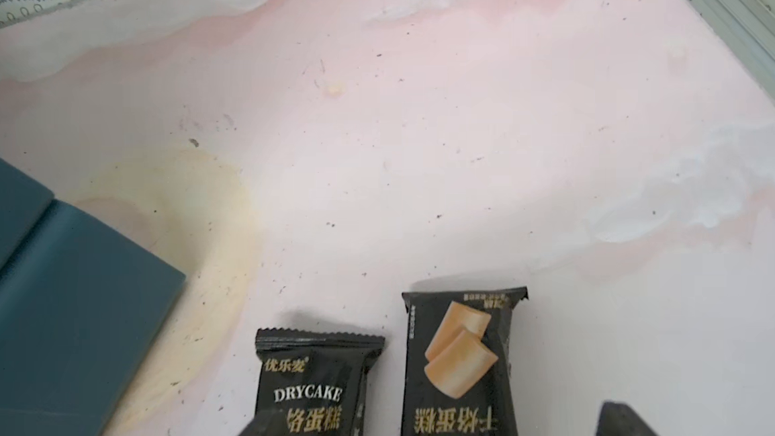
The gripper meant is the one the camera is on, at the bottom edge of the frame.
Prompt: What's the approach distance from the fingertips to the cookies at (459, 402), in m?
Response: 0.052 m.

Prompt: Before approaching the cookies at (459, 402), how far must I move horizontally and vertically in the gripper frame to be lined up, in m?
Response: Right by 0.007 m, down by 0.056 m.

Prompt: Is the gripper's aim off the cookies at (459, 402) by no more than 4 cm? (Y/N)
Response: N.

